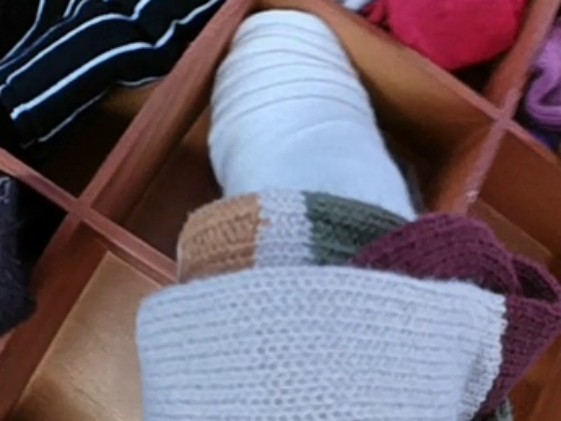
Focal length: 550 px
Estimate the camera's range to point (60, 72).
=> 150 millimetres from the camera.
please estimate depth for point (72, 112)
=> The camera is 159 millimetres from point (72, 112).
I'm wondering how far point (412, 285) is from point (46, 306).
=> Close to 115 millimetres.
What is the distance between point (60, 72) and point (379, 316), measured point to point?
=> Close to 128 millimetres.
